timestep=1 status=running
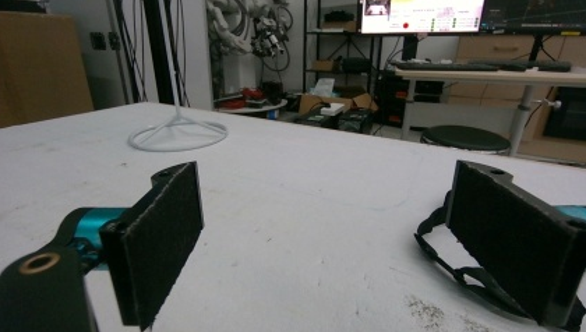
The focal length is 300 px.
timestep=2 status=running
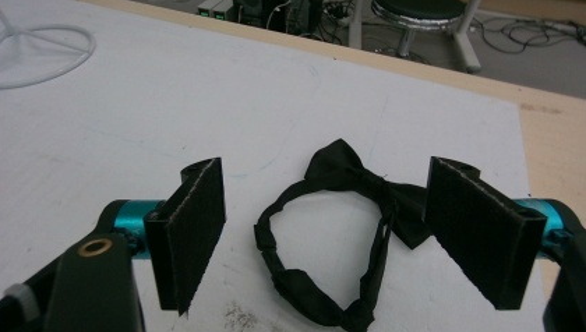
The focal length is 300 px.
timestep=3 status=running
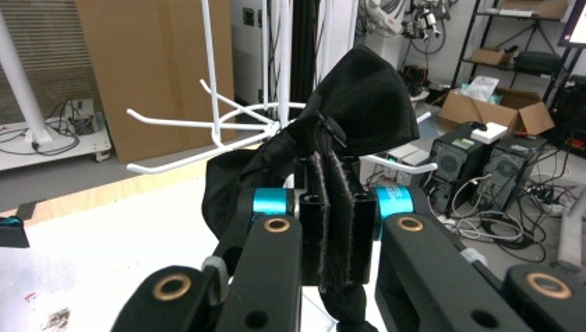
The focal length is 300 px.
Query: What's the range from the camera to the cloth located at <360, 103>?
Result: approximately 0.12 m
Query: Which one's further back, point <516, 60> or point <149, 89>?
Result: point <516, 60>
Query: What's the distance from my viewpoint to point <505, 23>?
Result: approximately 2.62 m
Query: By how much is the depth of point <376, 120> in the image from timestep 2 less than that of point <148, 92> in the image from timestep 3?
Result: 1.45 m
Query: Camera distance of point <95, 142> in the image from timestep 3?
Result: approximately 1.86 m
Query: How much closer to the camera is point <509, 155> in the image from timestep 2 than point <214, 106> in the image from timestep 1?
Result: 2.75 m
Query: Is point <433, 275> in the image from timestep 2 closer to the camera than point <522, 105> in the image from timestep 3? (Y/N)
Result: Y
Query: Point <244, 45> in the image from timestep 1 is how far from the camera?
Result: approximately 2.95 m
